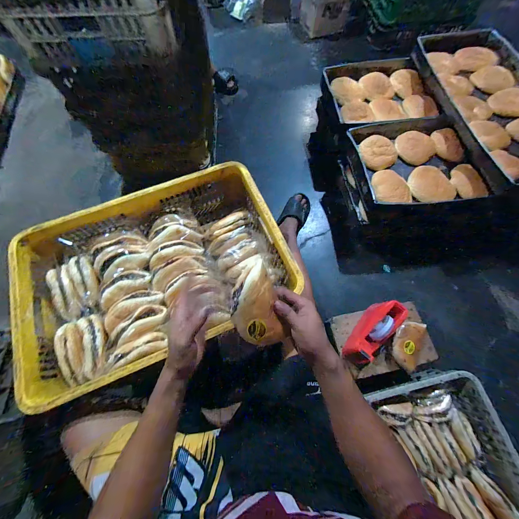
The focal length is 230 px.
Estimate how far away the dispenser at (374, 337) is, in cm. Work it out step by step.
Endpoints: (397, 300), (348, 360)
Real size ≈ 22.3 cm
Size in the image = √((397 - 348)² + (360 - 300)²) = 77 px
Distance from the camera = focal length × real size / size in the image = 230 × 22.3 / 77 = 66.6 cm
